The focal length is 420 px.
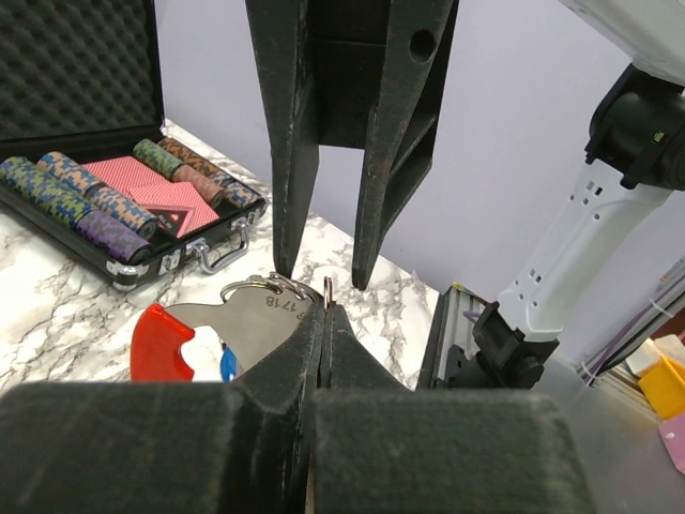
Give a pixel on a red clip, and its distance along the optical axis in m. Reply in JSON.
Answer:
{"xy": [161, 334], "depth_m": 0.162}

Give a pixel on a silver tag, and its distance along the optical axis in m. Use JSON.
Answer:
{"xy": [252, 321], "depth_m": 0.161}

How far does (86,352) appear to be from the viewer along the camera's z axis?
1.174 feet

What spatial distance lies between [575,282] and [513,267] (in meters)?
0.371

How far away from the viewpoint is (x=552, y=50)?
2.045 ft

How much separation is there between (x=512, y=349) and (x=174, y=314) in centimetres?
39.8

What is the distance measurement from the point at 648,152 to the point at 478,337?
26.8 cm

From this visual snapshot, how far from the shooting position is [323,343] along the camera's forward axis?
108 millimetres

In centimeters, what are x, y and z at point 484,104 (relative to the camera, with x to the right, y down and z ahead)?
(22.8, -25.9, 68.5)

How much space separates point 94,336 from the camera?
0.374 m

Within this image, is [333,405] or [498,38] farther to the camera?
[498,38]

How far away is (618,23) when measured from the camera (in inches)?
10.55

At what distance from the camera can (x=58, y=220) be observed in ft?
1.390

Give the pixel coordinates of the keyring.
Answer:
(326, 289)

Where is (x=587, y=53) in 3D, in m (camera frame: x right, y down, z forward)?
(0.355, -0.307, 0.610)

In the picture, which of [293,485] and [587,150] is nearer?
[293,485]

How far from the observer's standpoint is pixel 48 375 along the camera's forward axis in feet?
1.079

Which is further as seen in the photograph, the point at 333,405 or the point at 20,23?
the point at 20,23

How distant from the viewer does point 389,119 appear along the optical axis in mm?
134

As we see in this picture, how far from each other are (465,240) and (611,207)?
414mm
